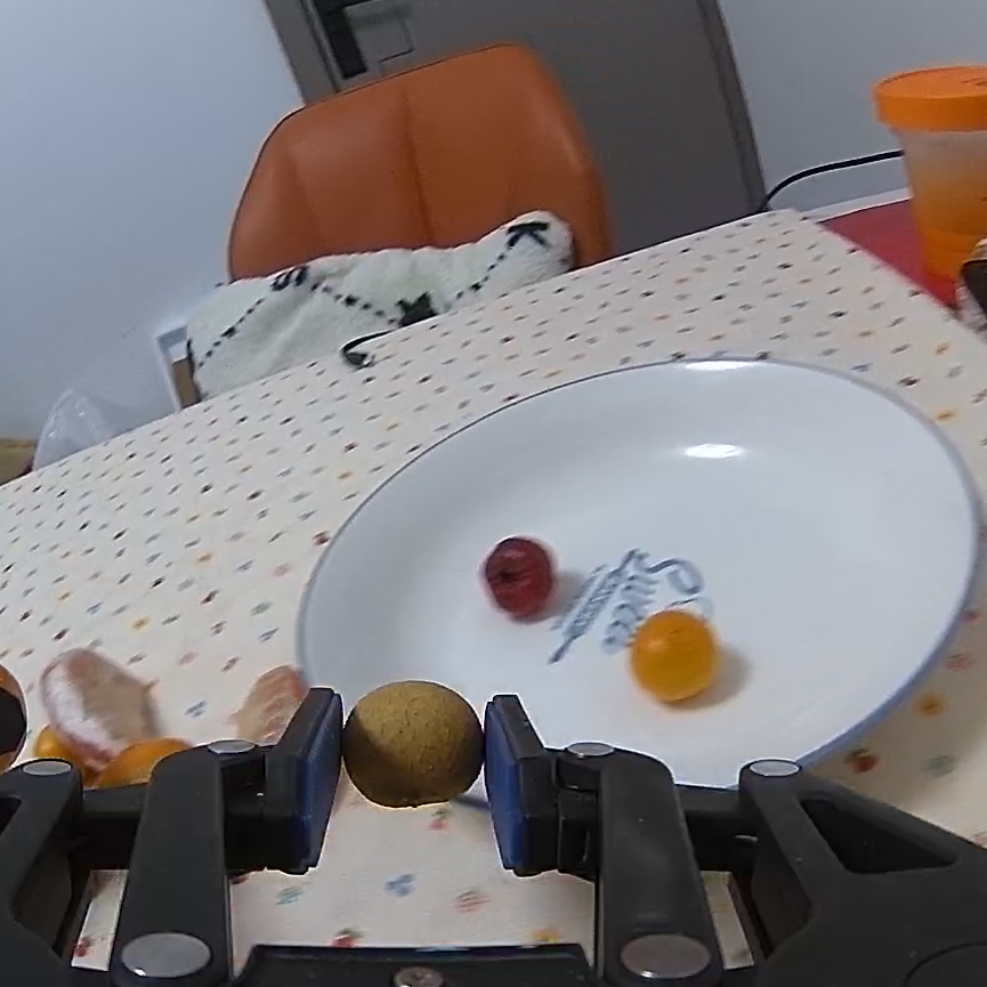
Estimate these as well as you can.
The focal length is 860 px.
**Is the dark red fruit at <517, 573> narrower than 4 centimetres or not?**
Yes

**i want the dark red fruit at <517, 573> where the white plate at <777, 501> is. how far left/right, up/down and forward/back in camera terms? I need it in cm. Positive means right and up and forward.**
[8.9, 2.3, 0.0]

